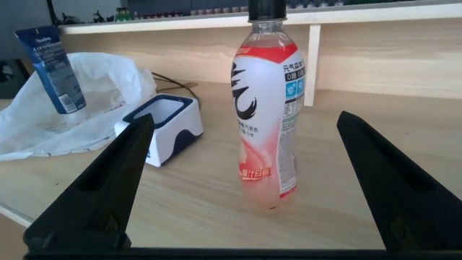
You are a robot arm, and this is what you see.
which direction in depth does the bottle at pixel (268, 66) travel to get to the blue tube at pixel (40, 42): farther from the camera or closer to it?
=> farther
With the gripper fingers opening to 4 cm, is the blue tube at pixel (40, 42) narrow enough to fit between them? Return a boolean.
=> False
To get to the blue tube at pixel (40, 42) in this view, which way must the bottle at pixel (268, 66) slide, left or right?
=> left
